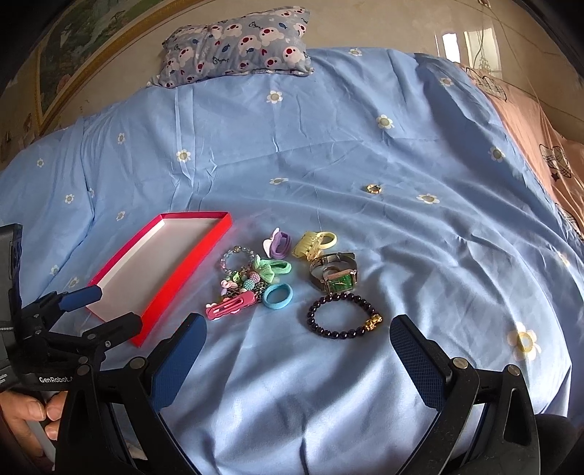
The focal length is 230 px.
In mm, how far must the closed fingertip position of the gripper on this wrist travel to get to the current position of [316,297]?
112

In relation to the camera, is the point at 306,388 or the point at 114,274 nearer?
the point at 306,388

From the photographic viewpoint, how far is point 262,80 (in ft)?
1.748

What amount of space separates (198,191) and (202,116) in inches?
9.65

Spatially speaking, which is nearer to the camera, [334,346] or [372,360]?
[372,360]

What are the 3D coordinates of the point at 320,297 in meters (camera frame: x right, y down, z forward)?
(0.025, 0.050, 0.238)

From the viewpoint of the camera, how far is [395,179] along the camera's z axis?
44.3 centimetres

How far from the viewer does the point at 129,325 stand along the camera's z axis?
0.408 feet

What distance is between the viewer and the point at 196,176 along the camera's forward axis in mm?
588

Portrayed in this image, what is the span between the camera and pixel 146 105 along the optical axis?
20.33 inches

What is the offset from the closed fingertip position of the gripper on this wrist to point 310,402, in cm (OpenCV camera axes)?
(0.9, 7.9, 1.4)

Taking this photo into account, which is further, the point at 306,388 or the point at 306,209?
the point at 306,209

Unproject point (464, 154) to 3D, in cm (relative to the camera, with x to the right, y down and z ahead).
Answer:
(43.0, -24.6, 41.9)

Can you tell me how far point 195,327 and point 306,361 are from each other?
11.2 centimetres

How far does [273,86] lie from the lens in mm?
538

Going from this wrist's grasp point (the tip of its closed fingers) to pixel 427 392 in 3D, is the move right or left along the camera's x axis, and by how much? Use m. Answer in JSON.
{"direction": "right", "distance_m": 0.049}

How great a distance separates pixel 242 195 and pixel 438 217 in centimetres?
39.7

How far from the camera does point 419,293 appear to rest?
0.204m

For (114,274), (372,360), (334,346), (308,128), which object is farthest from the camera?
(308,128)

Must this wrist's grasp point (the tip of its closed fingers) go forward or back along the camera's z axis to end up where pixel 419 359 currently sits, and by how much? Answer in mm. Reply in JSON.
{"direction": "back", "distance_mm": 55}

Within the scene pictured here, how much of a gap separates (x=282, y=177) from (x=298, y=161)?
0.064 meters

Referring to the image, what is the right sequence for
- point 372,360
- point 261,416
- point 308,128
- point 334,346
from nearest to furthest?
point 261,416 < point 372,360 < point 334,346 < point 308,128

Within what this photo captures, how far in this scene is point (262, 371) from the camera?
0.169 meters

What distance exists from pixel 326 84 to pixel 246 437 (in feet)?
2.457

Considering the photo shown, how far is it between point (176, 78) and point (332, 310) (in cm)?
83.6

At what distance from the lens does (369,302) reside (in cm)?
21.5

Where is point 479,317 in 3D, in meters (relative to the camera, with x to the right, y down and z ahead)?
(0.180, 0.066, 0.160)
